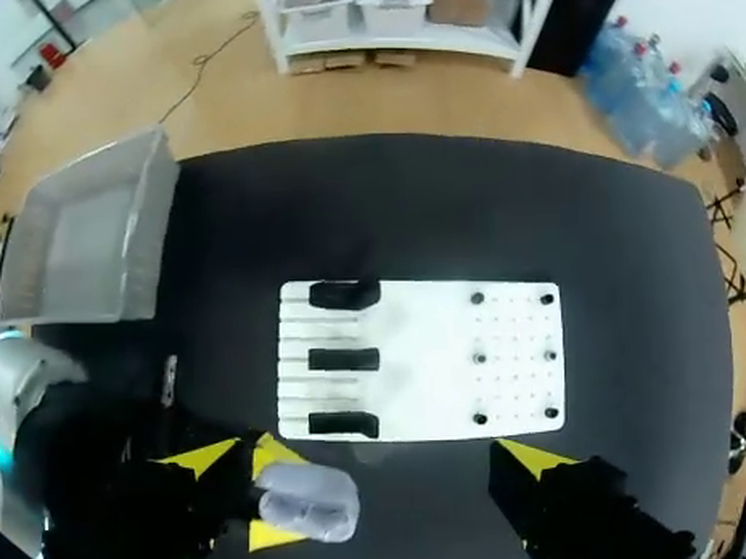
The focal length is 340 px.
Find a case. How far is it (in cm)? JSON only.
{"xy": [307, 503], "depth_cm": 14.5}
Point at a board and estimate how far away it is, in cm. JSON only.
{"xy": [434, 363], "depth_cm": 32.7}
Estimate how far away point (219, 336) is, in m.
0.34
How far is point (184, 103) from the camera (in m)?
1.28
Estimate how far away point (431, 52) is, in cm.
127.9
